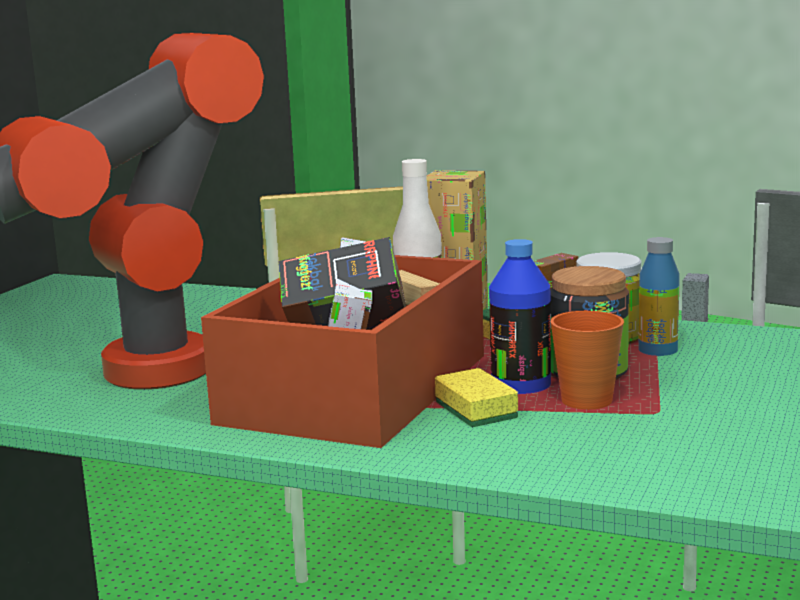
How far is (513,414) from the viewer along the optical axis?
125.1 cm

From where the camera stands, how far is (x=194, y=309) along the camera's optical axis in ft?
5.606

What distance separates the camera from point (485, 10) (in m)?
4.998

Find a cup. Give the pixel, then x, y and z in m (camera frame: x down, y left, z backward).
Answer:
[587, 357], at (0.060, -0.195, -1.245)

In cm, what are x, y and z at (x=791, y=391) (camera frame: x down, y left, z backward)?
(9.9, -42.5, -129.7)

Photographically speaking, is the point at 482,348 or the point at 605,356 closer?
the point at 605,356

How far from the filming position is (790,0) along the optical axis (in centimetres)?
425.5

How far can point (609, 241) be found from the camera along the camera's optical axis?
16.141 ft

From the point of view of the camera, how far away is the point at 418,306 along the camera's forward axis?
4.108ft

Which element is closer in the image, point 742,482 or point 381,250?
point 742,482

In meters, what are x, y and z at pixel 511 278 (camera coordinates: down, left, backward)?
(-0.023, -0.121, -1.299)

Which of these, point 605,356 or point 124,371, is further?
point 124,371

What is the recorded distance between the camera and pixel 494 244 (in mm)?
5260

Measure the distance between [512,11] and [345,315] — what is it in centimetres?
391.9

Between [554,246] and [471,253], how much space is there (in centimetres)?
358.9

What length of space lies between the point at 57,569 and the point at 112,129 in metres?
0.987

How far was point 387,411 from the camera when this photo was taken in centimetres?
119.8

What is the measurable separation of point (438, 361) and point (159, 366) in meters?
0.327
